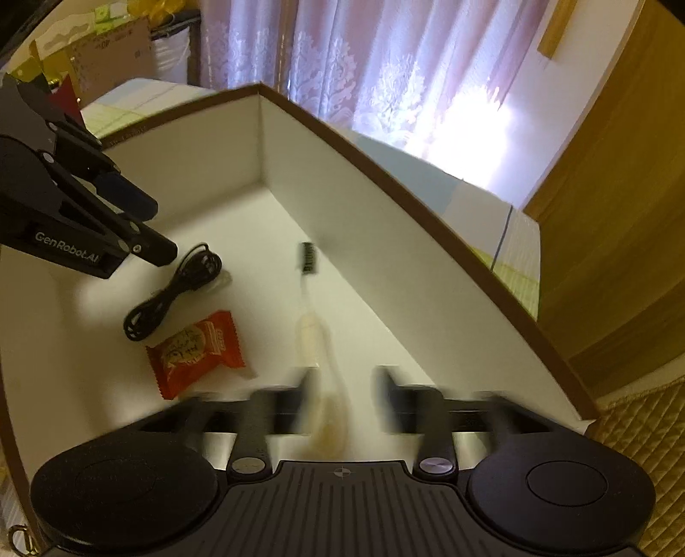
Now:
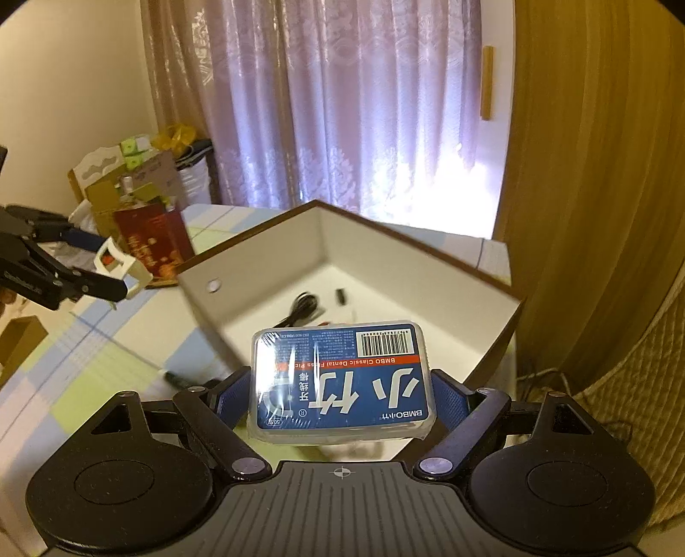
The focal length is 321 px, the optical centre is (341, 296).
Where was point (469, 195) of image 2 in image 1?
[485, 133]
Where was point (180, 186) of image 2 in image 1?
[151, 58]
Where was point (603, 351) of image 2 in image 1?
[592, 379]
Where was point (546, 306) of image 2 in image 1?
[553, 313]
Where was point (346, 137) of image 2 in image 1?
[358, 30]
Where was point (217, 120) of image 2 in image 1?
out of view
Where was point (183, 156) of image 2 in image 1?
[162, 25]
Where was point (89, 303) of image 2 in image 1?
out of view
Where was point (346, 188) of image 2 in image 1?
[342, 86]
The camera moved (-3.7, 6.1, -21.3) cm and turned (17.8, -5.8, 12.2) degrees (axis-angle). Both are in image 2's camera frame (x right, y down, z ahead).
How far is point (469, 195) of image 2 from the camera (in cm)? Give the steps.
Match in image 1: (485, 133)
Lens distortion: too large to triangulate
Estimated depth ~ 134.6 cm
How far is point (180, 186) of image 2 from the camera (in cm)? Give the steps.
Match in image 1: (151, 58)
Lens distortion: too large to triangulate
Estimated depth ~ 140.1 cm
